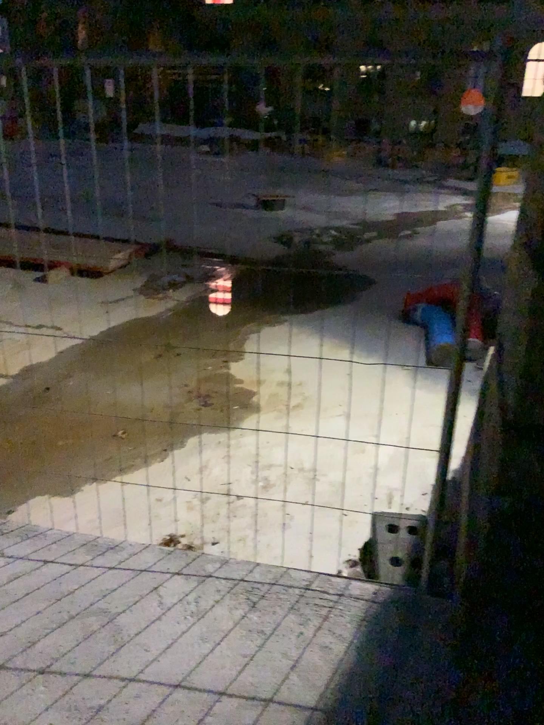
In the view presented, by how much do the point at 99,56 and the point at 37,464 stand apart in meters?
2.28

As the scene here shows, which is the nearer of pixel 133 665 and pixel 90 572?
pixel 133 665

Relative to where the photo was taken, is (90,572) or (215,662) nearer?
(215,662)

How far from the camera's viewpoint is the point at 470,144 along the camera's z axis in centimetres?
167

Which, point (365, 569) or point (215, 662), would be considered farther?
point (365, 569)

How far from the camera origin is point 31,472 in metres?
3.25

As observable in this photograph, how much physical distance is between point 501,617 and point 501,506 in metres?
0.36

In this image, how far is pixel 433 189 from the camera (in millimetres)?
1752

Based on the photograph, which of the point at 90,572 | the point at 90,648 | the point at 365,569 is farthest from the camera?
the point at 365,569

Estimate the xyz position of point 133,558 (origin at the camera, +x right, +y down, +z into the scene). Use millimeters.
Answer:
(-508, 750, 2217)

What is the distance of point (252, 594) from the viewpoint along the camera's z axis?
6.68 ft

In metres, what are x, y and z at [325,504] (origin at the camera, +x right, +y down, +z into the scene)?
(0.27, 0.74, 2.96)

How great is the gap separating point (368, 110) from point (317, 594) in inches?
60.7

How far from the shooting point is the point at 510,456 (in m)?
1.92

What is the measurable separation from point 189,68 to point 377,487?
2.20 metres

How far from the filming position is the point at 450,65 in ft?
5.30

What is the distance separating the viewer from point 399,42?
5.34 feet

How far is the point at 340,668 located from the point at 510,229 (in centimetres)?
143

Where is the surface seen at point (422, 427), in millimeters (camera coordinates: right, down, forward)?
(918, 444, 3650)

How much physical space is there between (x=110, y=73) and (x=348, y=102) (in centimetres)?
72

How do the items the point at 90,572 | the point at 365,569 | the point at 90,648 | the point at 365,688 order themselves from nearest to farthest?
the point at 365,688, the point at 90,648, the point at 90,572, the point at 365,569

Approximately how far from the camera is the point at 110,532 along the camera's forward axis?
268 cm

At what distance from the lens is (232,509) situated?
2865mm
